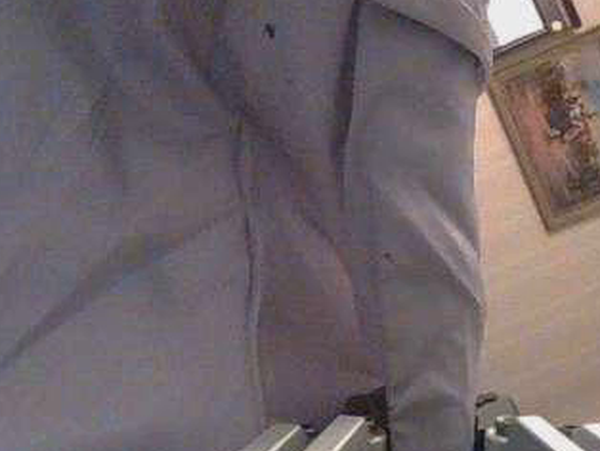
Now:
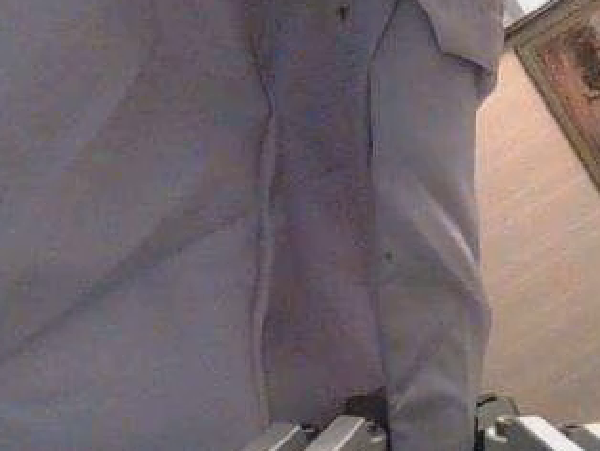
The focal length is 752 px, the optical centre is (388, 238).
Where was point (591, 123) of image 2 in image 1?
[547, 161]
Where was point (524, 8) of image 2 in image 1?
[499, 39]
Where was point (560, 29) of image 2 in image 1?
[530, 66]
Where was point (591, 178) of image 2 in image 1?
[540, 216]
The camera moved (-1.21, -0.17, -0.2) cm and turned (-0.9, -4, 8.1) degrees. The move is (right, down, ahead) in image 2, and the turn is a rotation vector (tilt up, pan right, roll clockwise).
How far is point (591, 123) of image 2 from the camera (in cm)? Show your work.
In image 1: (547, 161)
Lens distortion: small
With the camera's turn undone = (547, 161) rotated by (0.9, 4, -8.1) degrees = (589, 122)
Shift in x = 589 - 591 = -2 px, too small to triangulate
Depth by eye ~ 354.3 cm
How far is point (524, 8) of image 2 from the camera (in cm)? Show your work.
In image 1: (499, 39)
Lens distortion: small
With the camera's turn undone = (499, 39) rotated by (0.9, 4, -8.1) degrees = (523, 6)
Shift in y = 6 - 8 = -2 px, too small to triangulate
Depth by eye ~ 344.6 cm
